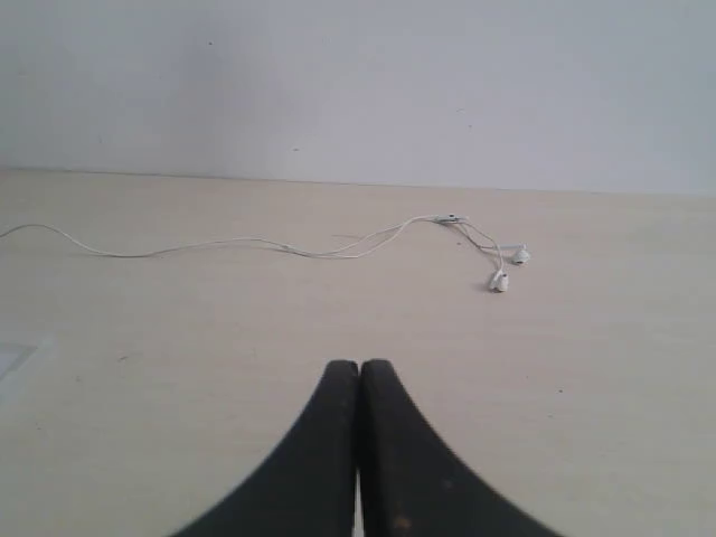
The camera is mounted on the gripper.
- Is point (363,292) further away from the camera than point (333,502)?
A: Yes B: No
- A
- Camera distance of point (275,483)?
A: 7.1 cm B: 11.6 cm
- A
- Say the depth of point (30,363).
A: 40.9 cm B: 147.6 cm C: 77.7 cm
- A
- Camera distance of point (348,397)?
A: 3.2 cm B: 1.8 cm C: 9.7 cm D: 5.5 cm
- C
